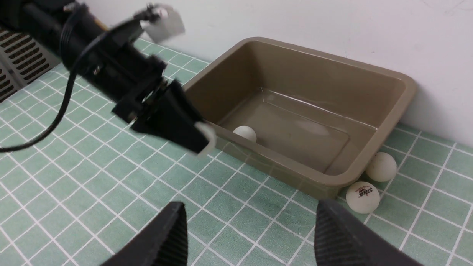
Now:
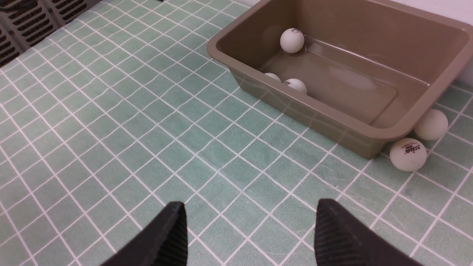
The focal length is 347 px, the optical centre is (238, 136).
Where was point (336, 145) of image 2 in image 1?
[296, 191]
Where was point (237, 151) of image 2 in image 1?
[202, 204]
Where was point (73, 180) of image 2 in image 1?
[32, 247]
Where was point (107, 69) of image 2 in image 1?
[69, 129]
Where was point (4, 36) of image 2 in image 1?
out of view
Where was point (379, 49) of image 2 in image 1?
[329, 98]
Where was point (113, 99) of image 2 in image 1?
[74, 159]
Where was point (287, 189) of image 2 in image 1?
[252, 239]
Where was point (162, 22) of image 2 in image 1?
hidden
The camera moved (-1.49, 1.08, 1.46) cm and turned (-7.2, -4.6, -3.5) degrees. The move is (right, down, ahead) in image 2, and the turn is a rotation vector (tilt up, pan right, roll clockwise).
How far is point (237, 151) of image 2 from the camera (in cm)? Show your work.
Same point in image 1: (202, 204)
Lens distortion: small
With the camera's turn undone = (202, 204) rotated by (7.2, 4.6, 3.5) degrees = (228, 158)
Disparity in x = 228 - 237 = -9 px, too small to triangulate
Depth by eye ~ 49.2 cm
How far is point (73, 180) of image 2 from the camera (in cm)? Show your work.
Same point in image 1: (32, 247)
Lens distortion: small
With the camera's turn undone = (32, 247) rotated by (7.2, 4.6, 3.5) degrees = (69, 186)
Disparity in y = 186 - 180 = 6 px, too small to triangulate
Depth by eye ~ 50.9 cm
